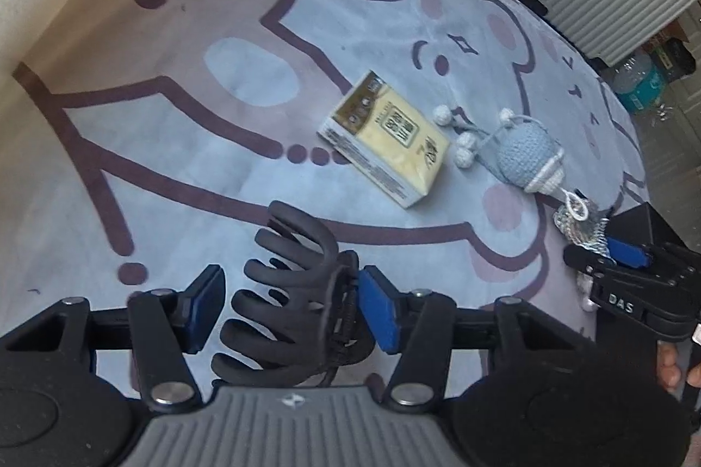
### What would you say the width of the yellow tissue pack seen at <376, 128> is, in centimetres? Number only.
7.3

